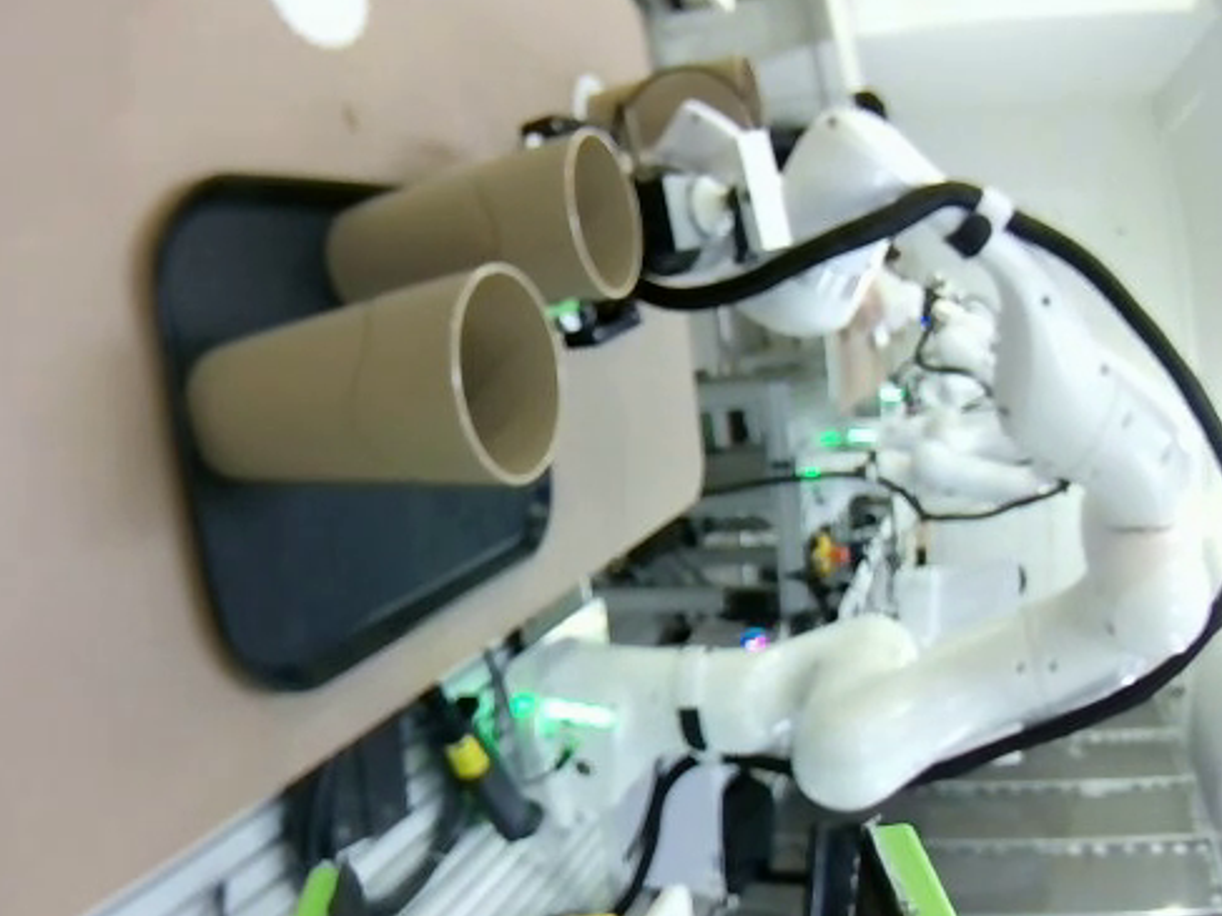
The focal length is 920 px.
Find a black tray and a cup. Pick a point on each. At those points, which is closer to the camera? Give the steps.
Black tray: pixel (324, 573), depth ≈ 48.6 cm
Cup: pixel (430, 380), depth ≈ 32.0 cm
Depths: 32.0 < 48.6
Answer: cup
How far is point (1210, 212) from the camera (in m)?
3.404
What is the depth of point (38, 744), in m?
0.326
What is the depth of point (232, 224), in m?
0.425
